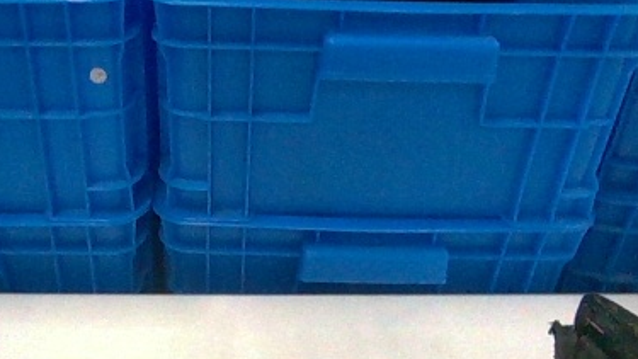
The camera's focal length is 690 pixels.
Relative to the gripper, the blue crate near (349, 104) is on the right.
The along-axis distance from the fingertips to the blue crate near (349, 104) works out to 0.321 m.
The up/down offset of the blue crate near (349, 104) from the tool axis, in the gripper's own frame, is 0.112 m down.
